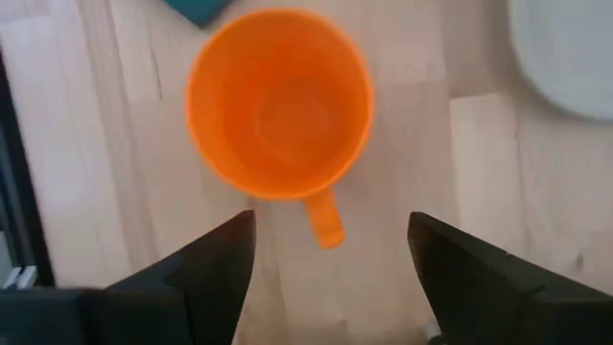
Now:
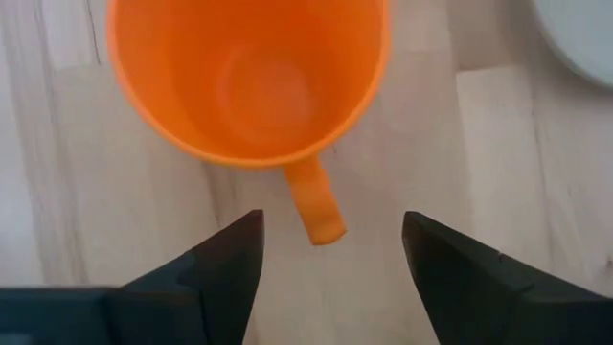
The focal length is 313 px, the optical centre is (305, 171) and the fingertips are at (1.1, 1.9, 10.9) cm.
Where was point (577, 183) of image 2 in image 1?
[552, 192]
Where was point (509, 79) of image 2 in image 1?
[496, 104]
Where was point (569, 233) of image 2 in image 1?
[544, 231]
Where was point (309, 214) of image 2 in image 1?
[320, 229]
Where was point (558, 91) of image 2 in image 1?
[539, 117]
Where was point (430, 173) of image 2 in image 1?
[425, 182]
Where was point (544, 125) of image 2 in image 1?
[525, 145]
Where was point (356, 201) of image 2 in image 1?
[365, 205]
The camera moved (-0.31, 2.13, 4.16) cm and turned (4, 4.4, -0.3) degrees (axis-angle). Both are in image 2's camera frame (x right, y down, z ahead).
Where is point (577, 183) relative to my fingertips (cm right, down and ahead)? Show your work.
In image 1: (552, 192)
Lens distortion: small
Corrected for the turn = (552, 192) rotated by (-4, -4.4, 0.3) degrees = (517, 214)
Parallax in x = 517 - 577 = -60 px
Pixels from centre = 517 - 305 = 212 px
Depth = (focal length × move right - pixels from centre × move ahead) / parallax = (313 × (-0.31) - 212 × 4.16) / (-60) = (-97.03 - 881.92) / (-60) = -978.95 / (-60) = 16.3 cm
Right of the camera = (x - centre x) × depth / focal length = (577 - 305) × 16.3 / 313 = 14.2 cm
Down from the camera = (y - centre y) × depth / focal length = (183 - 171) × 16.3 / 313 = 0.6 cm
Offset = (right, down, depth) - fingertips = (14.2, 0.6, 16.3) - (1.1, 1.9, 10.9) = (13.1, -1.3, 5.4) cm
If I closed now, would that point be between the fingertips? no
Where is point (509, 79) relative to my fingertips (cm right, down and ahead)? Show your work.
In image 1: (496, 104)
Lens distortion: small
Corrected for the turn = (496, 104) rotated by (-4, -4.4, 0.3) degrees = (463, 130)
Parallax in y = 130 - 79 = 51 px
Pixels from centre = 130 - 171 = -41 px
Depth = (focal length × move down - pixels from centre × move ahead) / parallax = (313 × 2.13 - (-41) × 4.16) / 51 = (666.69 - (-170.56)) / 51 = 837.25 / 51 = 16.4 cm
Right of the camera = (x - centre x) × depth / focal length = (509 - 305) × 16.4 / 313 = 10.7 cm
Down from the camera = (y - centre y) × depth / focal length = (79 - 171) × 16.4 / 313 = -4.8 cm
Offset = (right, down, depth) - fingertips = (10.7, -4.8, 16.4) - (1.1, 1.9, 10.9) = (9.6, -6.7, 5.5) cm
If I closed now, would that point be between the fingertips? no
